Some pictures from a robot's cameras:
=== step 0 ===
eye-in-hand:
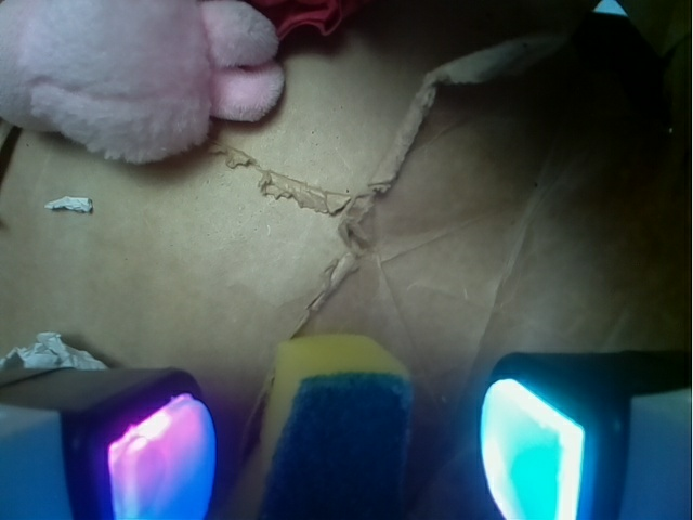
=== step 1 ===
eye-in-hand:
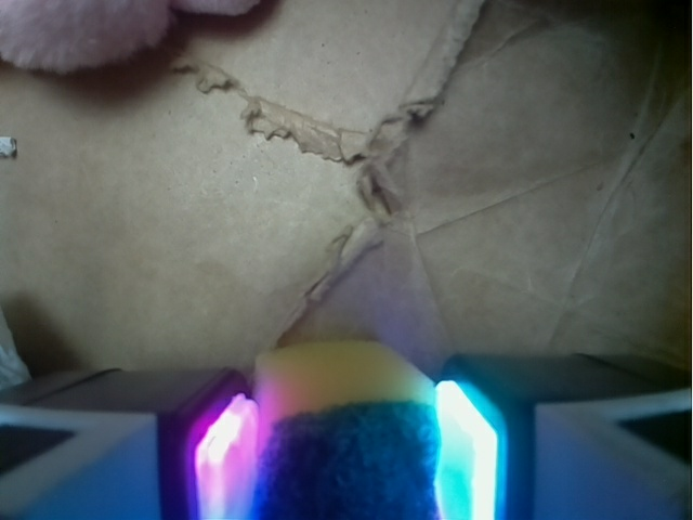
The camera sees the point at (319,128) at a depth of 70 mm.
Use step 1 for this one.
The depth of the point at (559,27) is 67 mm.
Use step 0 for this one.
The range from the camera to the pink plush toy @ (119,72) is 70 mm.
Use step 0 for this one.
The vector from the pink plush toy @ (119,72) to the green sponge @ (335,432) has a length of 85 mm.
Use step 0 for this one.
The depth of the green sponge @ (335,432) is 69 mm.
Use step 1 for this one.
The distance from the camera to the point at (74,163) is 70 mm.
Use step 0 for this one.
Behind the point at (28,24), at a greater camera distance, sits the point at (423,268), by 39 mm.
